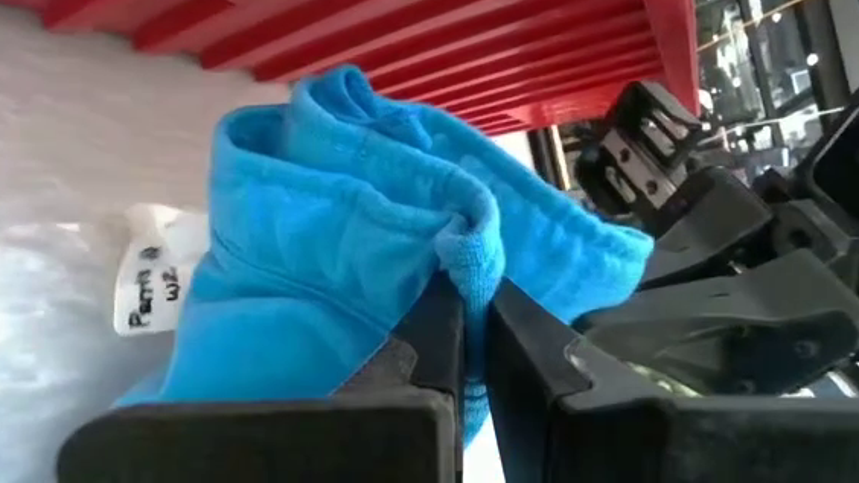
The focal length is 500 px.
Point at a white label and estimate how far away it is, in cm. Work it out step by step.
Position in the image: (145, 288)
Opposite edges: (149, 334), (169, 206)
Apparent span = sqrt((169 - 149)^2 + (334 - 206)^2) = 130 px
Real span: about 5.7 cm
Depth = focal length * real span / apparent span = 500 * 5.7 / 130 = 21.9 cm
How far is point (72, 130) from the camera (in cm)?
19.2
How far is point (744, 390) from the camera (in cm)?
15.5
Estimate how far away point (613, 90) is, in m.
0.338
